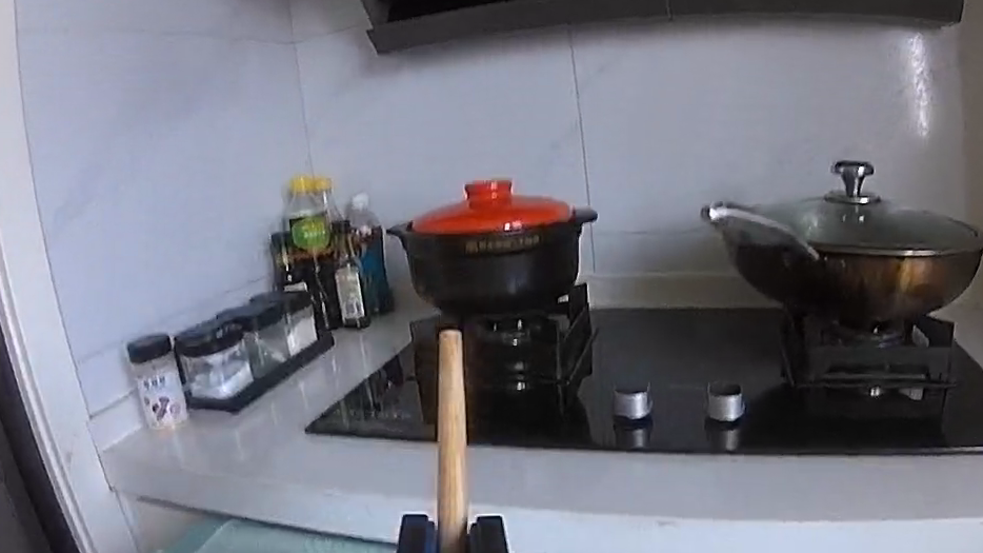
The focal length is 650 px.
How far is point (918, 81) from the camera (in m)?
0.708
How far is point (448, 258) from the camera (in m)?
0.718
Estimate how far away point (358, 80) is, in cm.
103.2
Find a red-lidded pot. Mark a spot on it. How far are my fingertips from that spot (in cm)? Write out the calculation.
Where the fingertips would meet: pixel (453, 539), depth ≈ 12.9 cm
Red-lidded pot: pixel (501, 248), depth ≈ 69.3 cm
Ahead = object depth − fingertip depth = 69.3 − 12.9 = 56.4 cm
Right of the fingertips ≈ 5.7 cm
Down from the fingertips ≈ -15.9 cm
Total distance = √(ahead² + right² + down²) = √(56.4² + 5.7² + (-15.9)²) = 58.9 cm
